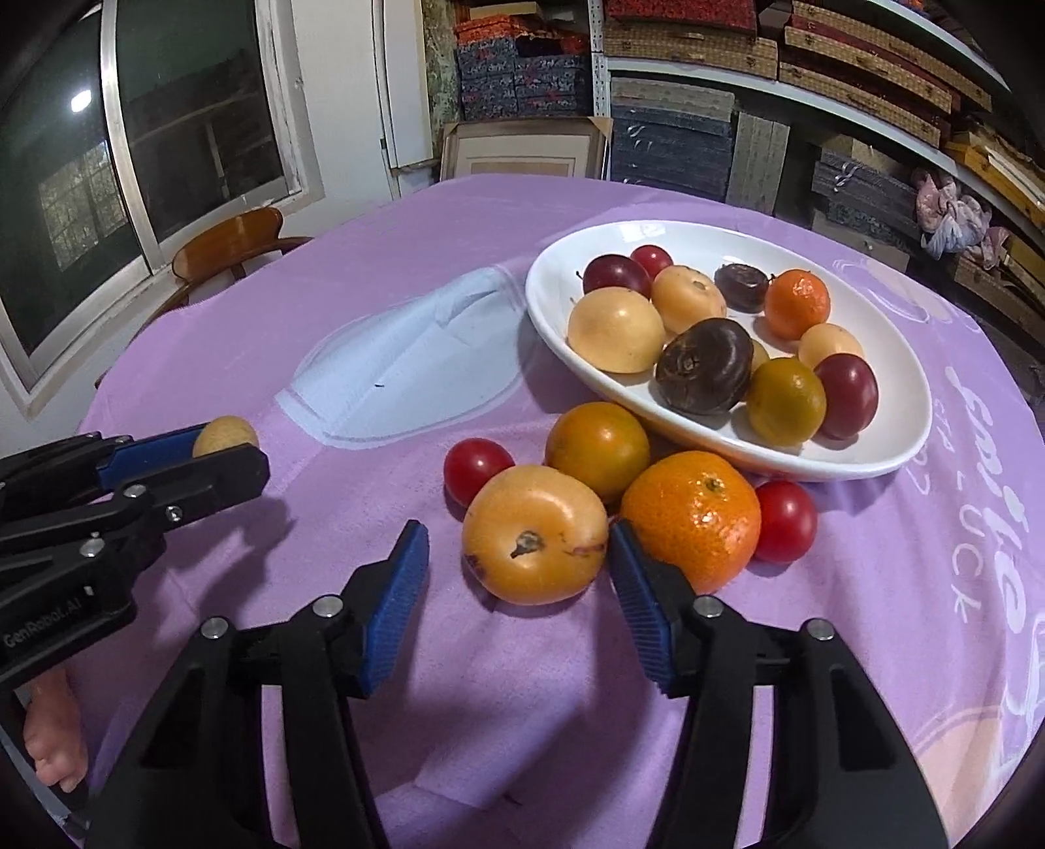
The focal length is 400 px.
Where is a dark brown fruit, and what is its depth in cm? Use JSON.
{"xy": [702, 375], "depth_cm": 15.6}
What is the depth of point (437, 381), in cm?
21.4
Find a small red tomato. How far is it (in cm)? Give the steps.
Pixel: (473, 461)
Opposite edges: (446, 488), (497, 443)
Size in pixels = √((497 - 446)² + (488 - 443)²) = 68 px
Actual size ≈ 2.5 cm
Depth = focal length × actual size / size in pixels = 400 × 2.5 / 68 = 14.7 cm
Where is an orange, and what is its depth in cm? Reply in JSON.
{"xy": [694, 514], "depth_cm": 10.5}
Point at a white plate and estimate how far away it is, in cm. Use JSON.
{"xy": [553, 278], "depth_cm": 22.9}
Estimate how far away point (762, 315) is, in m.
0.230
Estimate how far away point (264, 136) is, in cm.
85.6
